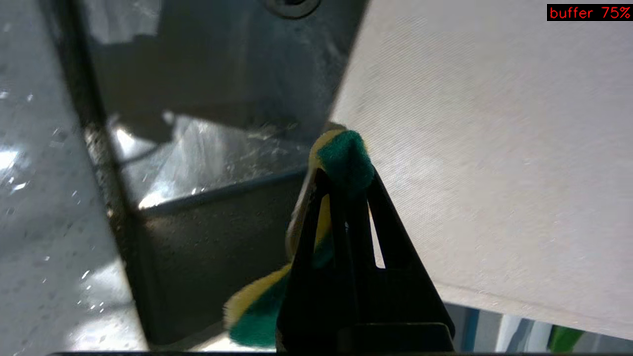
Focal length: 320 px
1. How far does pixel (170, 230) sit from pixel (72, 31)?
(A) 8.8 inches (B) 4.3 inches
A
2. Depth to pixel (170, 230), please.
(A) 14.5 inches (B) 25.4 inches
A
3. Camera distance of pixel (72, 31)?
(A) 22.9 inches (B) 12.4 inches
B
